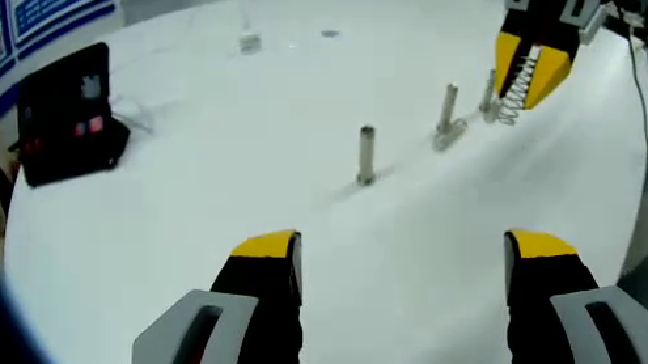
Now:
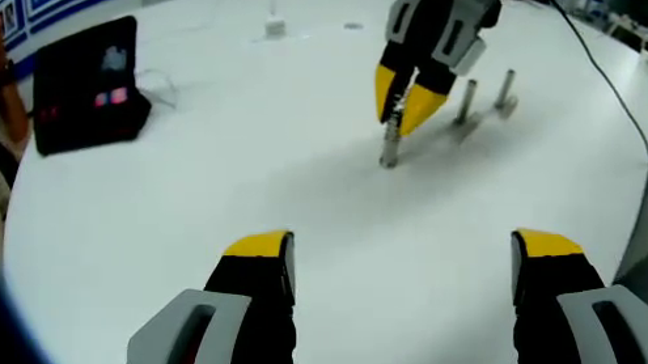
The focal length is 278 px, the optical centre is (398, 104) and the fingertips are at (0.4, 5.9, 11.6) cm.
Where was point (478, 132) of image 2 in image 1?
[463, 138]
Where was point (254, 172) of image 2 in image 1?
[231, 194]
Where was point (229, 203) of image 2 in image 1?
[208, 227]
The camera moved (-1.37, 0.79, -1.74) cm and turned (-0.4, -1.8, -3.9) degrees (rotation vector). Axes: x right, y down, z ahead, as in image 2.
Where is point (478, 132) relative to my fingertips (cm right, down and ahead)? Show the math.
In image 1: (463, 138)
Lens distortion: small
Without the rotation = (463, 138) rotated by (0.4, 1.8, 3.9) degrees = (470, 141)
Shift in y = 141 - 132 = 9 px, too small to triangulate
Depth ~ 32.2 cm
Right of the camera ~ 9.5 cm
Down from the camera ~ 3.3 cm
Offset = (right, down, depth) - fingertips = (9.5, 3.3, 32.2) - (0.4, 5.9, 11.6) = (9.1, -2.6, 20.6) cm
Between the fingers? no
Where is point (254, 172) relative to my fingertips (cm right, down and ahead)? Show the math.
In image 1: (231, 194)
Lens distortion: too large to triangulate
Depth ~ 22.2 cm
Right of the camera ~ -13.0 cm
Down from the camera ~ 6.1 cm
Offset = (right, down, depth) - fingertips = (-13.0, 6.1, 22.2) - (0.4, 5.9, 11.6) = (-13.4, 0.2, 10.6) cm
Between the fingers? no
